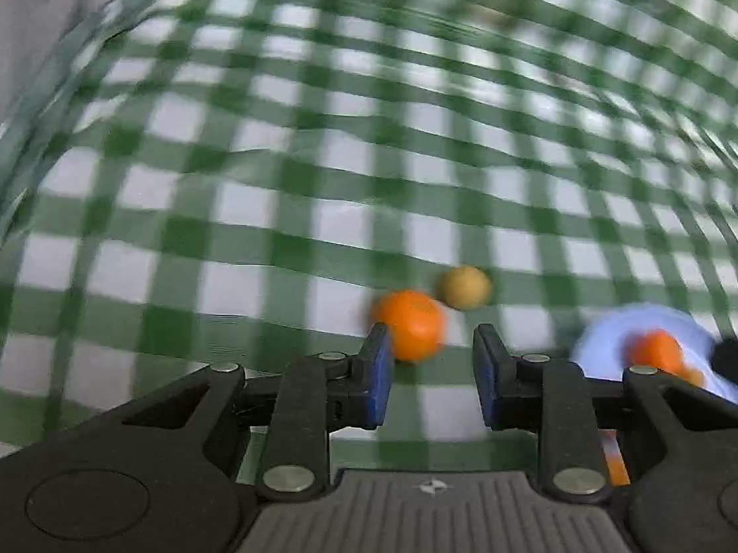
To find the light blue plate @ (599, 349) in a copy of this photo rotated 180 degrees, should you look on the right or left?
left
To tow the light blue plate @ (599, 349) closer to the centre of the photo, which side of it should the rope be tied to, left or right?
left
